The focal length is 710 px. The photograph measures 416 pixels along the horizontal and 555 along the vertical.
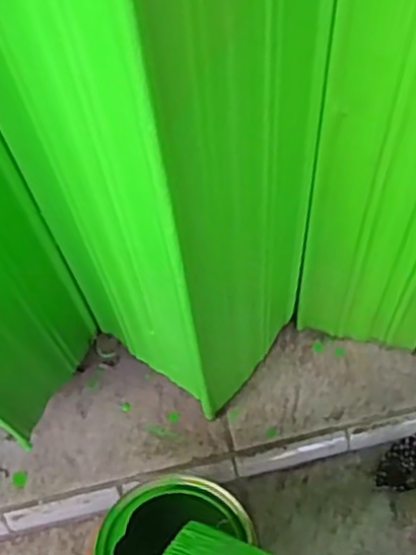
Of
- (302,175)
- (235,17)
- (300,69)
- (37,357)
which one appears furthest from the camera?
(37,357)

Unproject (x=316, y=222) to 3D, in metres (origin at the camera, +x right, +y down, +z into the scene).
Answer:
(0.070, -0.033, 0.483)

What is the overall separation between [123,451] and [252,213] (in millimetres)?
269

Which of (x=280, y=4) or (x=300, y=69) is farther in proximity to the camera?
(x=300, y=69)

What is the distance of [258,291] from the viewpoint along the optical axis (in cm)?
49.7

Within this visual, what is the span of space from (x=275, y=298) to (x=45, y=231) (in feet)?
0.596

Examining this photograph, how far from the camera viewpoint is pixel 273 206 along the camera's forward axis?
431mm

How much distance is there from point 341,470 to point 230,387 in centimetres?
12.3

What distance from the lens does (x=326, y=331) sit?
2.038 ft

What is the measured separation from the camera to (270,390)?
60.8 centimetres

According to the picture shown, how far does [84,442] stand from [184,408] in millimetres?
90

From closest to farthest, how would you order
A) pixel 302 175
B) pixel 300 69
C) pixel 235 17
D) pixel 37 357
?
pixel 235 17 → pixel 300 69 → pixel 302 175 → pixel 37 357

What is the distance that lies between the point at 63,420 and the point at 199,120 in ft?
1.211

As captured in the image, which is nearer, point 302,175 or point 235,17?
point 235,17

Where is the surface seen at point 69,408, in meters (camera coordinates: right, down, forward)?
(-0.120, 0.114, 0.611)

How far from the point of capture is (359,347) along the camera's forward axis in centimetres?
62.2

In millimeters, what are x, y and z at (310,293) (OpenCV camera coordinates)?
(81, 15, 568)

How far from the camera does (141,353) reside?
1.873ft

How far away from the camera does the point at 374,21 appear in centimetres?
34.1

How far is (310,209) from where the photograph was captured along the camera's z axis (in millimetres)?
472

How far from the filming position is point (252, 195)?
398 millimetres

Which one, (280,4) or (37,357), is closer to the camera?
(280,4)

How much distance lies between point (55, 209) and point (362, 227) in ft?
0.632
